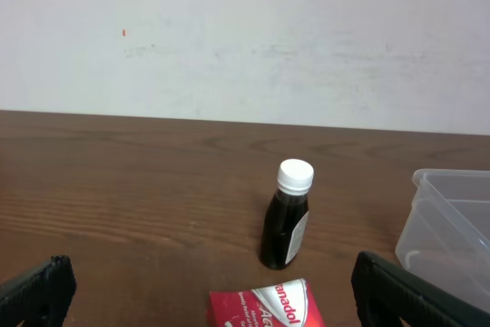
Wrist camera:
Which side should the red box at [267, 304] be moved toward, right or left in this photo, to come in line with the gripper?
Left
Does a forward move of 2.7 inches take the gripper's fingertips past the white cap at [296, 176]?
Nope
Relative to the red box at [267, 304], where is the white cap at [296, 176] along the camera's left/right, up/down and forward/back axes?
Right 1.2 inches, up 3.9 inches, forward 0.9 inches
